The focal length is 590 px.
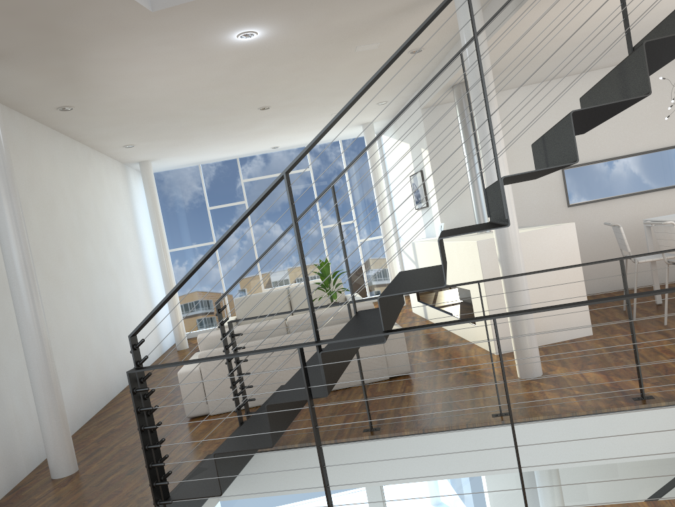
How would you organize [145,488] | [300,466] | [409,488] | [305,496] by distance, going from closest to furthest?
[145,488]
[300,466]
[409,488]
[305,496]

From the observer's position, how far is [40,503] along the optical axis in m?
2.97

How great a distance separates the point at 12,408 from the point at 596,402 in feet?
10.8

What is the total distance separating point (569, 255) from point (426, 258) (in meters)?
1.74

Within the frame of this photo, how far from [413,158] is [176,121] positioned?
8.96 ft

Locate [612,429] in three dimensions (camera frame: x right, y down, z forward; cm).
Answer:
(134, 86, 284)

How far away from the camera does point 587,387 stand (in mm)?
3199

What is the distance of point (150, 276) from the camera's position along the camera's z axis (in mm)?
7477

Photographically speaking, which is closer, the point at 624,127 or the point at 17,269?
the point at 17,269

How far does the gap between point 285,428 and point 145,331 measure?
4.82 metres

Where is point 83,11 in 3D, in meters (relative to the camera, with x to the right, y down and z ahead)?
(-1.27, -1.21, 2.97)

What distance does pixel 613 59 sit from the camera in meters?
5.51

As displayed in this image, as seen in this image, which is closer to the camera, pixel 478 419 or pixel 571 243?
pixel 478 419

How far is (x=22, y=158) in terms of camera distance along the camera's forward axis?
14.2ft

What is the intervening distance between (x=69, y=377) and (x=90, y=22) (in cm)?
258

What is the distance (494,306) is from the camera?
13.9 feet

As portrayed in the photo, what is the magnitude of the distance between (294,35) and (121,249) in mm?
3553

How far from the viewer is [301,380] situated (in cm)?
246

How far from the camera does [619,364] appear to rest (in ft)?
11.5

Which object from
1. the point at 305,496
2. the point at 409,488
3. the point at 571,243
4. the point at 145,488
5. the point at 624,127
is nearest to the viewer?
the point at 145,488

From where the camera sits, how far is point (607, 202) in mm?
5902

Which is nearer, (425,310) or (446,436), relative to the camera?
(446,436)

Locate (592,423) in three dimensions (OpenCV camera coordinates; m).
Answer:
(1.25, 0.84, 2.86)
